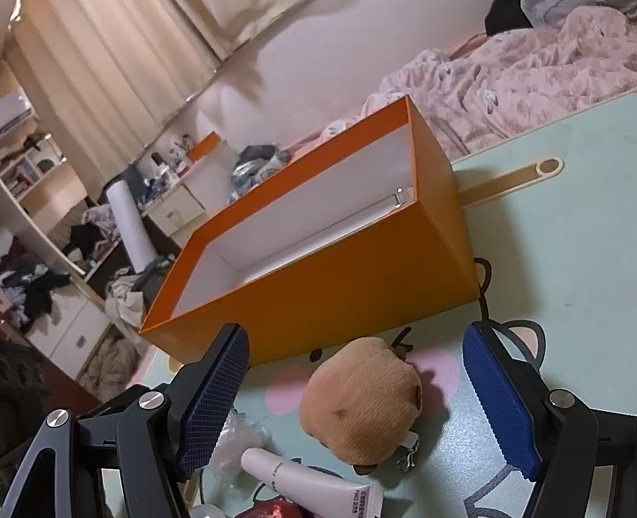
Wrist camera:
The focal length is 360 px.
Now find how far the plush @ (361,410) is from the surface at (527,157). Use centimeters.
20.0 centimetres

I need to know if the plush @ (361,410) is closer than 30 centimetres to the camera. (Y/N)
Y

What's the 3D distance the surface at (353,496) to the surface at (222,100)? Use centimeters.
183.9 centimetres

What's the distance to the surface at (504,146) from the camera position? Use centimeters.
23.9 centimetres

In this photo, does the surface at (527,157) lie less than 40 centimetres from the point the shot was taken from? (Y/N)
Y

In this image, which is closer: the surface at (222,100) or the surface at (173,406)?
the surface at (173,406)

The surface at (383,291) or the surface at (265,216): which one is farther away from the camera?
the surface at (265,216)

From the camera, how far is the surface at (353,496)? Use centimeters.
12.2 centimetres

